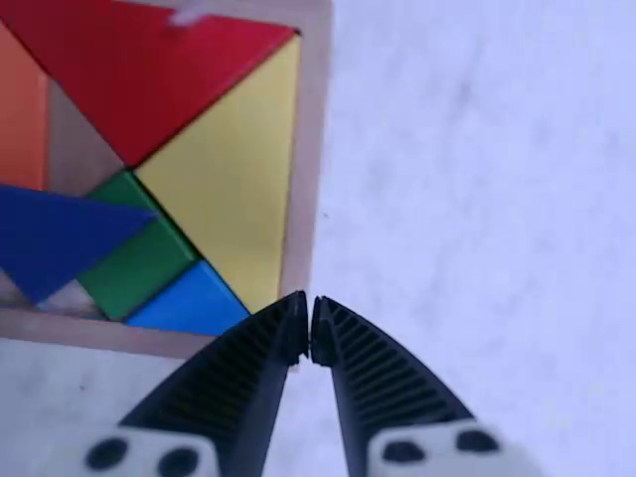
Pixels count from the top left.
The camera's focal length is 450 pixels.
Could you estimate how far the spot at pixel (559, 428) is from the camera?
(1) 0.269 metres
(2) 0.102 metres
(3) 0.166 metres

(3)

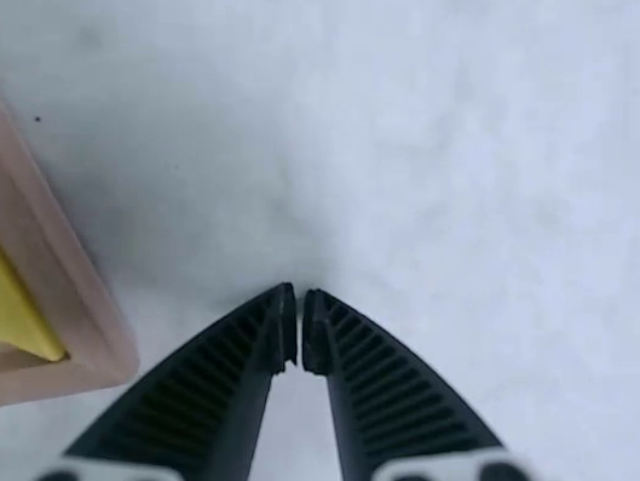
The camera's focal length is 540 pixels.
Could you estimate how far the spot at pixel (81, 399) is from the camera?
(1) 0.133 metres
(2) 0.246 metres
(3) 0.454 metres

(1)

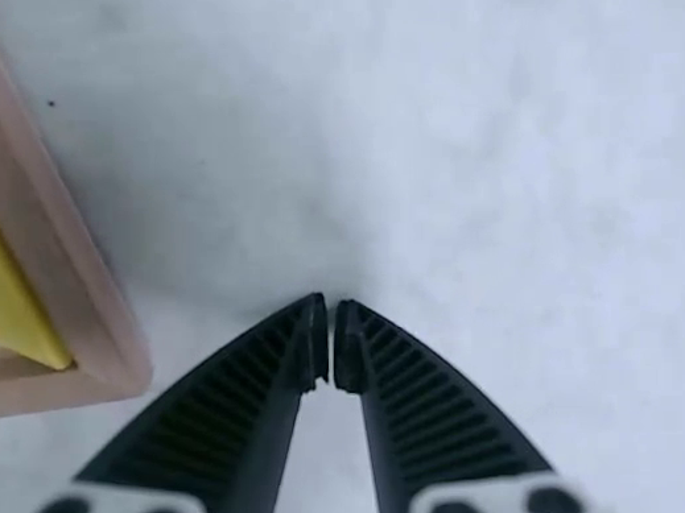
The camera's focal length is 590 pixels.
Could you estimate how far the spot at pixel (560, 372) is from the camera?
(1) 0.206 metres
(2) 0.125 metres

(2)

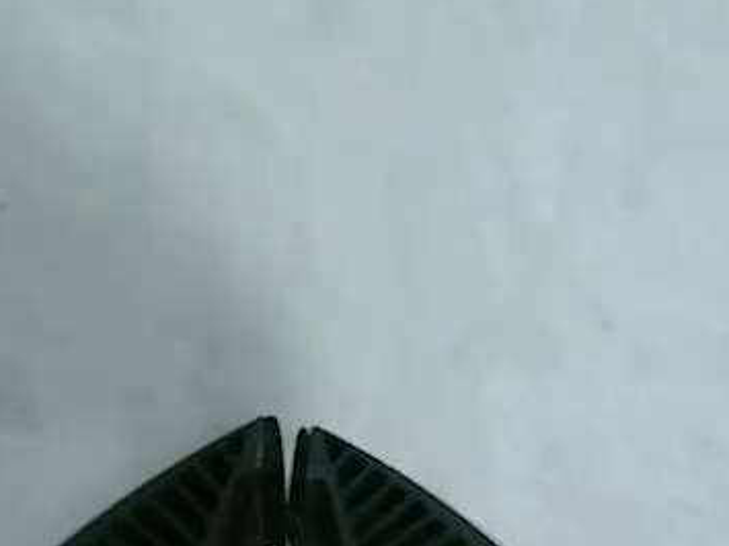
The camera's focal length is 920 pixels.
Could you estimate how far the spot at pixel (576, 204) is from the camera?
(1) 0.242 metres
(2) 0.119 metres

(2)

